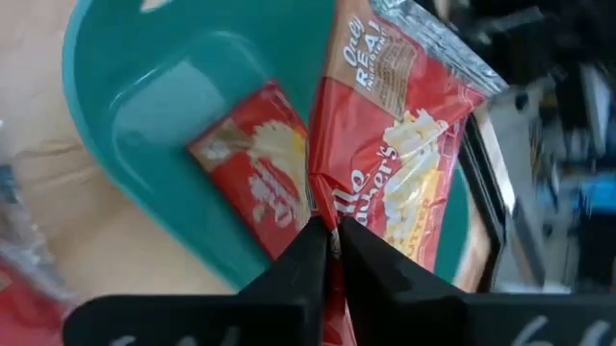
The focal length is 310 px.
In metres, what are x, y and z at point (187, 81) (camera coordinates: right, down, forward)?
(-0.087, -0.068, 0.225)

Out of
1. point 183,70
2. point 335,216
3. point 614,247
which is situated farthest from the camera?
point 614,247

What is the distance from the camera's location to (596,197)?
2.977 m

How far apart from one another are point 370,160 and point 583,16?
376 mm

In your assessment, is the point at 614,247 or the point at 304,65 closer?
the point at 304,65

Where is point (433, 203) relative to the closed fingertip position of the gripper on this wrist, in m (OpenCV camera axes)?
(0.044, -0.006, 0.024)

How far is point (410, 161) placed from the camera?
0.126m

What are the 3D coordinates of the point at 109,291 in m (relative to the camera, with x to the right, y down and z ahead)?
(-0.123, 0.073, 0.191)

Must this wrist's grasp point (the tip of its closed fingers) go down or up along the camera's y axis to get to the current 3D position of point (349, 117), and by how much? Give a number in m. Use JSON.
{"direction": "up", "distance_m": 0.038}

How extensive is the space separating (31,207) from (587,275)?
14.849 feet

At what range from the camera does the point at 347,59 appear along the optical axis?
112 millimetres

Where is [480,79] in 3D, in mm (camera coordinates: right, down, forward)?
(78, -43, 139)

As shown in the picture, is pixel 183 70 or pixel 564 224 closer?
pixel 183 70

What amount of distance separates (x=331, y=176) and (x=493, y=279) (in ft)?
1.941

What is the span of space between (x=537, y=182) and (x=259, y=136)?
12.048 ft

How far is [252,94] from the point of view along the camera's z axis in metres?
0.234

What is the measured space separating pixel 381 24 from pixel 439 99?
0.132 feet

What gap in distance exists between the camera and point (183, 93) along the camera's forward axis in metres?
0.222

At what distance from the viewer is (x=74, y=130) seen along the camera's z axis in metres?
0.183

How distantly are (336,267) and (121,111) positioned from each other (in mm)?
179

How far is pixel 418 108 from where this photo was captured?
0.129 meters

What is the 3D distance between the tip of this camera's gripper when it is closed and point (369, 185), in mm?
19

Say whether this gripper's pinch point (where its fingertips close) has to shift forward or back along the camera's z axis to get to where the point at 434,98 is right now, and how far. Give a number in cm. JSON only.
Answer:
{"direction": "forward", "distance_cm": 2.4}

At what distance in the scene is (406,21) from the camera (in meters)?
0.127

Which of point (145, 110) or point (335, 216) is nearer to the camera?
point (335, 216)

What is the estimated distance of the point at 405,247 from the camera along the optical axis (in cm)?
12.7

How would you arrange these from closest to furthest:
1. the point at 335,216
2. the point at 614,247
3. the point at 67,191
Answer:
1. the point at 335,216
2. the point at 67,191
3. the point at 614,247
